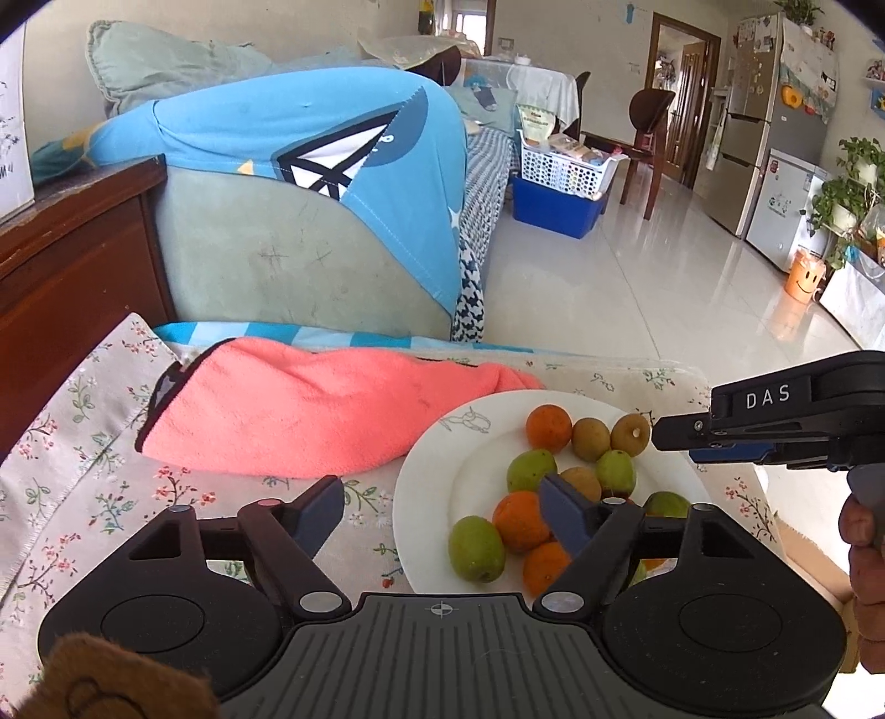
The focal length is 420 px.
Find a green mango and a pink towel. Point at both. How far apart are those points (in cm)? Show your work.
Green mango: at (476, 548), depth ≈ 18.9 cm
Pink towel: at (310, 415), depth ≈ 25.8 cm
Difference in the image plane ≈ 11.8 cm
Depth difference = 25.8 - 18.9 = 6.9 cm
Straight-line distance = √(difference in the image plane² + depth difference²) = √(11.8² + 6.9²) = 13.7 cm
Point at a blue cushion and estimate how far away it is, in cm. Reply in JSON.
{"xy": [310, 144], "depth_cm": 28.6}
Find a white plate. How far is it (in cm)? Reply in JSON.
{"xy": [426, 487], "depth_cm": 23.6}
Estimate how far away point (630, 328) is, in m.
1.088
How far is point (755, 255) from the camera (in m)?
2.074
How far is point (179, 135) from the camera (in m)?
0.282
